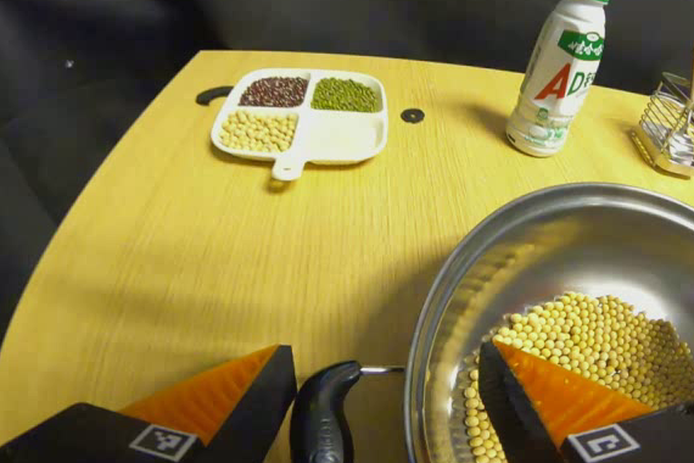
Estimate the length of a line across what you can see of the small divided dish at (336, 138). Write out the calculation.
True size ≈ 16.0 cm
Edge pixels: (213, 124), (387, 124)
Apparent size = 387 - 213 = 174 px
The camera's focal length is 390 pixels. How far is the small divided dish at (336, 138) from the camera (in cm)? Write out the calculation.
Depth = focal length · true size / apparent size = 390 · 16.0 / 174 = 35.9 cm
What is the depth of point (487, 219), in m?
0.186
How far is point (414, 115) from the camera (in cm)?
40.4
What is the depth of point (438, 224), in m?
0.285
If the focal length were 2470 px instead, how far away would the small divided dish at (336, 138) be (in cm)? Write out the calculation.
Depth = focal length · true size / apparent size = 2470 · 16.0 / 174 = 227.1 cm
